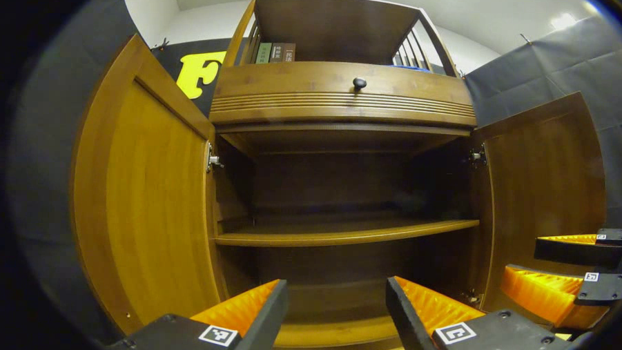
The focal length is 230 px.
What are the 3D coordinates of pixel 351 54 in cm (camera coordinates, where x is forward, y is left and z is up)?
(82.6, -16.2, 60.4)

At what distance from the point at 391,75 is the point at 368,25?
18.33 inches

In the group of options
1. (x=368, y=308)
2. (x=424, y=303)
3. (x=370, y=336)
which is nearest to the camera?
(x=424, y=303)

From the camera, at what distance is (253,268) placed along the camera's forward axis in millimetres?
637

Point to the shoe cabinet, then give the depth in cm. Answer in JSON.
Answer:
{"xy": [342, 201], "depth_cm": 73.1}

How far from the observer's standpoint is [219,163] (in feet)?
1.278

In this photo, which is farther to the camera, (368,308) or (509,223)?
(368,308)

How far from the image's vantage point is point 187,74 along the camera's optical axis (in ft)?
2.717

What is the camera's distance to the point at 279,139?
0.485 meters

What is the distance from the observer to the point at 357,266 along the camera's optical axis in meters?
0.712

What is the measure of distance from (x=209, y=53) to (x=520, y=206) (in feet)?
4.284

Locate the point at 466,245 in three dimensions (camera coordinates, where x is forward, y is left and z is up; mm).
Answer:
(405, -363, -192)

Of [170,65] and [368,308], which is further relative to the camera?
[170,65]

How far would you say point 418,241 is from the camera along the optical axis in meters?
0.681

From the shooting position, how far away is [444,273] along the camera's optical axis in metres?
0.484

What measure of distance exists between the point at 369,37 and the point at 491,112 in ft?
2.715

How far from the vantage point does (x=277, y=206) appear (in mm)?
734

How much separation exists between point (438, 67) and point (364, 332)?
4.802ft
